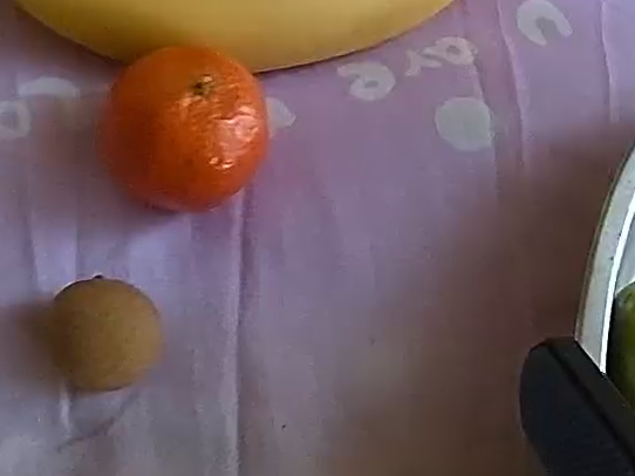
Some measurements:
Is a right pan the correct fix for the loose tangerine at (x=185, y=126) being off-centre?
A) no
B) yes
A) no
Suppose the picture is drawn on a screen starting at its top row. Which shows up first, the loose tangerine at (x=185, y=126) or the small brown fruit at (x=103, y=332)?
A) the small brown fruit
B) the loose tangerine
B) the loose tangerine
